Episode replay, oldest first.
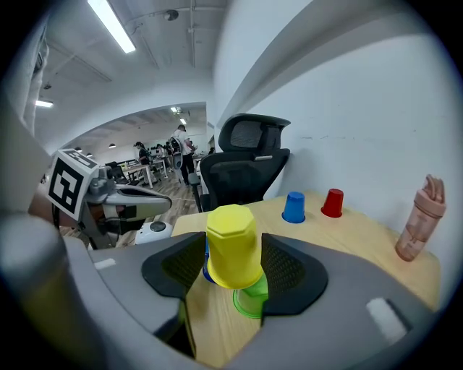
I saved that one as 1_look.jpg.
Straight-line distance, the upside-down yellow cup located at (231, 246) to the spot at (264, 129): 41.8cm.
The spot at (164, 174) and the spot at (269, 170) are 456.7cm apart.
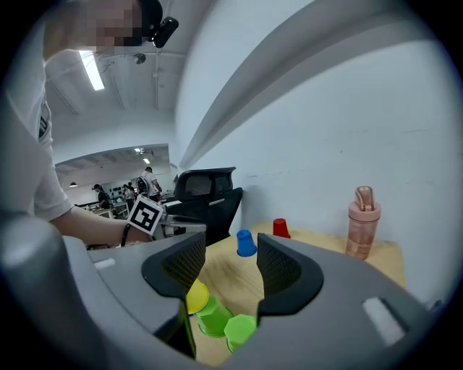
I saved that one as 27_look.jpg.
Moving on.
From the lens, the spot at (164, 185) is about 433.0cm away.
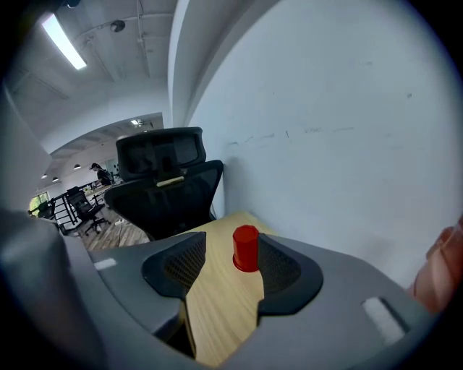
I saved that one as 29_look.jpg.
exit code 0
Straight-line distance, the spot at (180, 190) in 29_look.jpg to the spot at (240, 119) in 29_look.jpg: 36.2cm.
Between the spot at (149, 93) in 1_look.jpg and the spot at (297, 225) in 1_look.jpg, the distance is 344.4cm.
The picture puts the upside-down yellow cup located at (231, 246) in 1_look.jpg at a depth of 8.2cm.
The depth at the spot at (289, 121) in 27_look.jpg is 39.8cm.
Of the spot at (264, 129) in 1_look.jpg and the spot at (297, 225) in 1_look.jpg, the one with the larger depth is the spot at (264, 129) in 1_look.jpg.
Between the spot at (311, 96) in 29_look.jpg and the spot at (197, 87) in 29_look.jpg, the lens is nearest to the spot at (311, 96) in 29_look.jpg.
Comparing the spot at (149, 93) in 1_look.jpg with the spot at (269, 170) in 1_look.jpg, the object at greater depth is the spot at (149, 93) in 1_look.jpg.
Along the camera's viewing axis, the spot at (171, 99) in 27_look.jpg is 201.4cm out.
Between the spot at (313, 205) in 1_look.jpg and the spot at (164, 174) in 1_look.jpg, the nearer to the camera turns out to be the spot at (313, 205) in 1_look.jpg.
